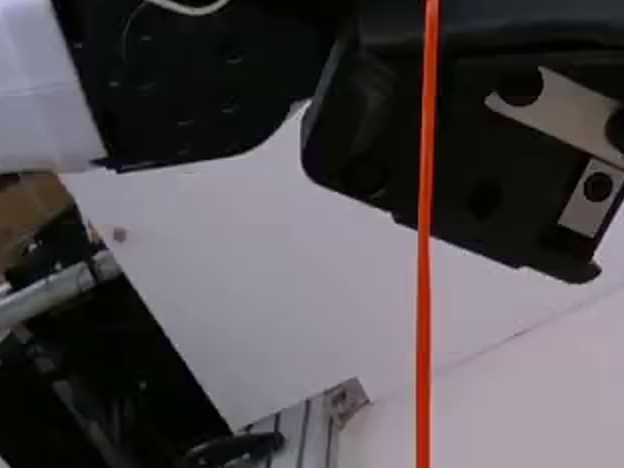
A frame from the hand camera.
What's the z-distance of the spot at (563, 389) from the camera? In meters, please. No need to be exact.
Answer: 0.71 m.
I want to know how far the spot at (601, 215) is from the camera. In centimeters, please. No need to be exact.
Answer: 15 cm.
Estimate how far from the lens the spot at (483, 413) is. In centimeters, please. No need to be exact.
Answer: 75 cm.
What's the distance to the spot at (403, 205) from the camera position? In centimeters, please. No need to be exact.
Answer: 14 cm.
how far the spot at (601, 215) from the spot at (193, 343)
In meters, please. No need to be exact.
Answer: 0.76 m.
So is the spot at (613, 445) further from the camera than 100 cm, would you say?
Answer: No.
